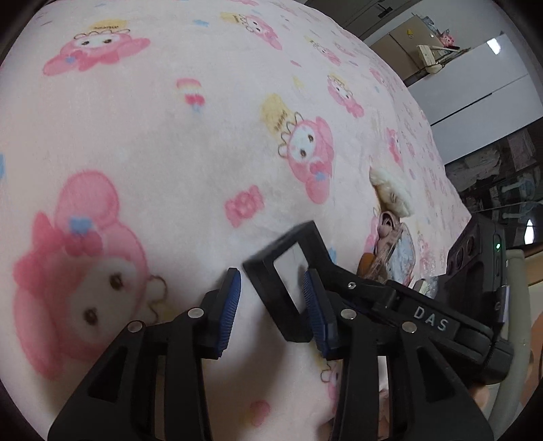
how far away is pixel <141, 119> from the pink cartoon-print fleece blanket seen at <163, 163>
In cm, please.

3 cm

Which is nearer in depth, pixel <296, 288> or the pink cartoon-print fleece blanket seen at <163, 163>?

the pink cartoon-print fleece blanket seen at <163, 163>

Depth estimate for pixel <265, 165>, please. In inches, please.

6 in

